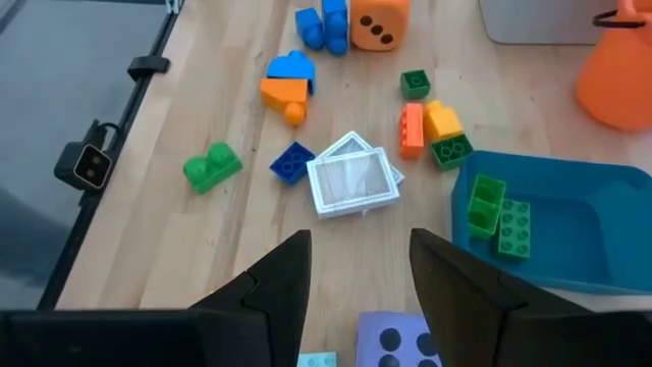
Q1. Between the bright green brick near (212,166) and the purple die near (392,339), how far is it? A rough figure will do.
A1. The distance is about 27 centimetres.

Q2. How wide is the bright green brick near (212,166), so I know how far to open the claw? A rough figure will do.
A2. Best guess: 3 centimetres.

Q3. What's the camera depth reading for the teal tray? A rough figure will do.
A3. Close to 37 centimetres.

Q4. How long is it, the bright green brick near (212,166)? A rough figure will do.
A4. It comes to about 6 centimetres.

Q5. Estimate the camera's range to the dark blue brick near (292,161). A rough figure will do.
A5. 39 centimetres, roughly.

